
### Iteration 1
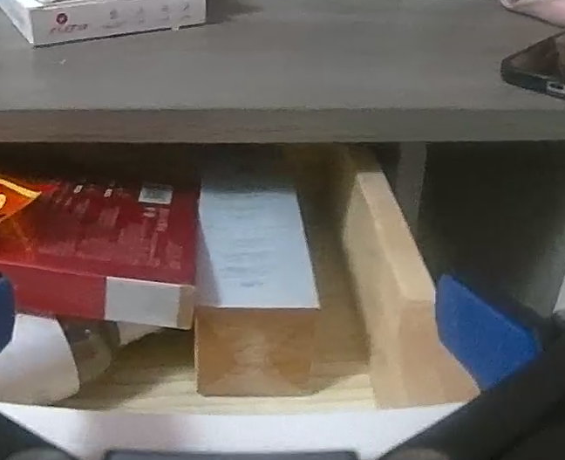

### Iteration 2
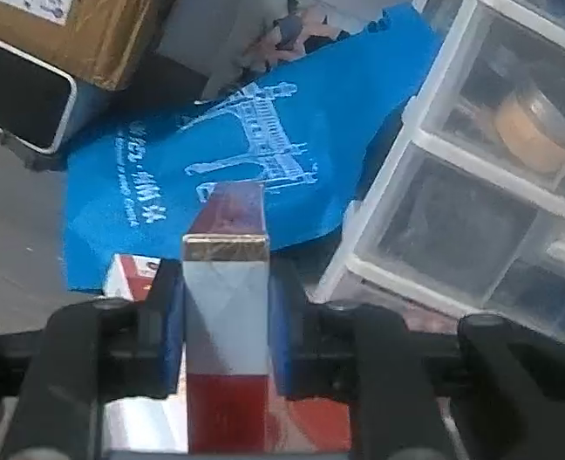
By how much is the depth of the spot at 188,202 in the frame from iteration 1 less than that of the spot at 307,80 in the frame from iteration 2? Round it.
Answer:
20 cm
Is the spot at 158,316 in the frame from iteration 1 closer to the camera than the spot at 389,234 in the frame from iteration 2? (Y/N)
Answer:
Y
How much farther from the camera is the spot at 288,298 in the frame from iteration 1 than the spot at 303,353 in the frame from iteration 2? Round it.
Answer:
17 cm
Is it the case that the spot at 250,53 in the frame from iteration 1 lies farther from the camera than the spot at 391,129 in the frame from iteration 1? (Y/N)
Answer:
Y
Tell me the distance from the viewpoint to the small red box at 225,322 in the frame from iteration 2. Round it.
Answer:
13 cm
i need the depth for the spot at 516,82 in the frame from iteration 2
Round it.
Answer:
34 cm
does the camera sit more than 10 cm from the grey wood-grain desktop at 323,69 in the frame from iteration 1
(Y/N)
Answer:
Y
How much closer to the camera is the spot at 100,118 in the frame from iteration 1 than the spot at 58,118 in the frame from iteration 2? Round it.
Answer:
20 cm
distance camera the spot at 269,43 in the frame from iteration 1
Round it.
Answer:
40 cm
